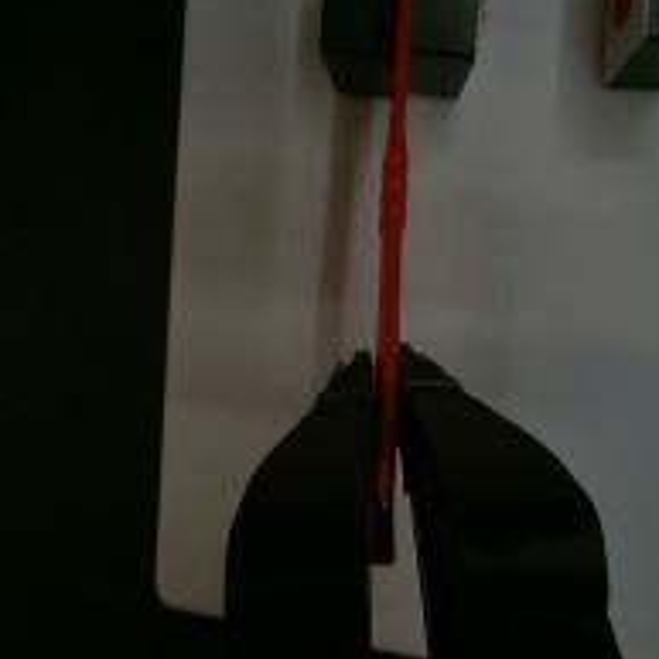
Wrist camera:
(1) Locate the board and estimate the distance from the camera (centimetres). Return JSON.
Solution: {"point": [599, 319], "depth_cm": 18.1}
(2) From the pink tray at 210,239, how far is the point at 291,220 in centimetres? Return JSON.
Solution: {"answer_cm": null}
